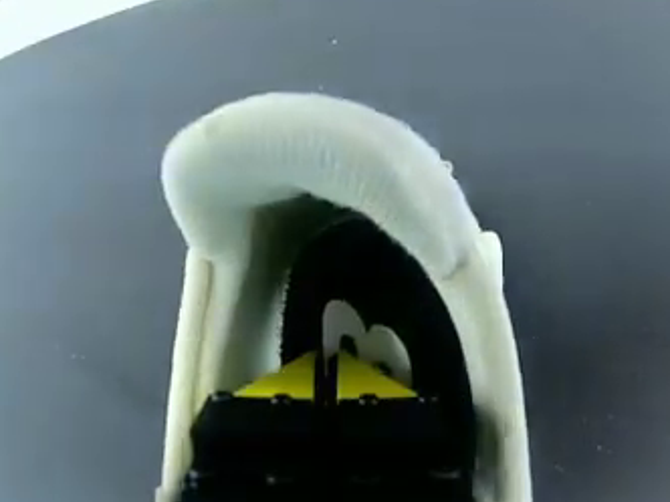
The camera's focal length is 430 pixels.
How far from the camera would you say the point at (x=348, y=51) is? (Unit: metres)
~0.188 metres
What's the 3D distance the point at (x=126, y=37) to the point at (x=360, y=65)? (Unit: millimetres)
~159 millimetres
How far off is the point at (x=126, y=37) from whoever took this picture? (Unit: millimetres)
~224 millimetres
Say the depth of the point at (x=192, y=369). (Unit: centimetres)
~9.3 centimetres
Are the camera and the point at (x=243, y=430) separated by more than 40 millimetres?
yes
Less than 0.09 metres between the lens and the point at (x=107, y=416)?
no
